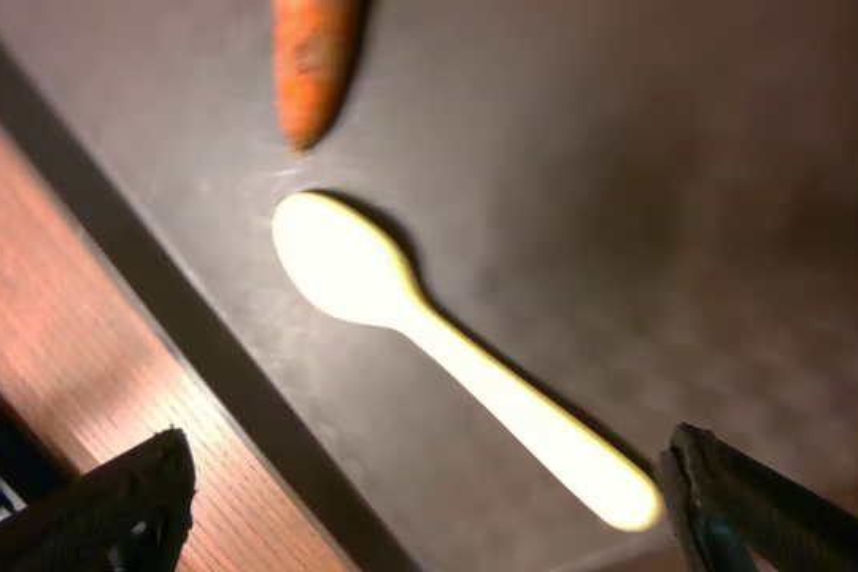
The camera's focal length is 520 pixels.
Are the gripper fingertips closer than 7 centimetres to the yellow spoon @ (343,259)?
no
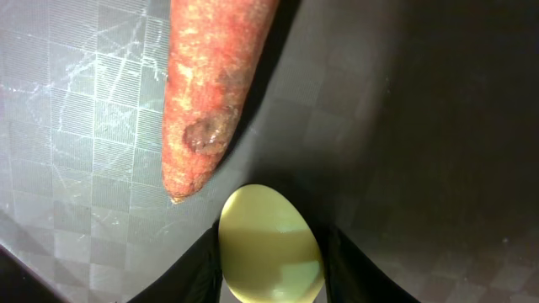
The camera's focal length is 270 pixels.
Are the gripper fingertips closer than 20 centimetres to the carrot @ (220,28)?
yes
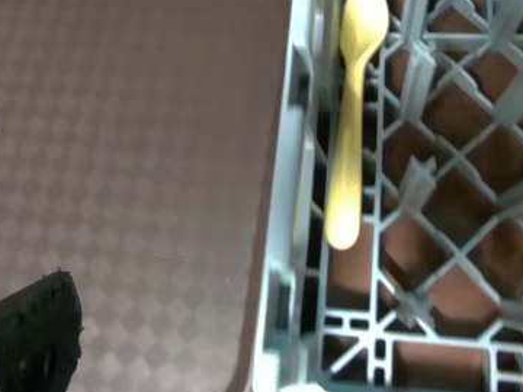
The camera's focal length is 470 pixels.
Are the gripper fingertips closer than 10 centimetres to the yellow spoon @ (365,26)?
no
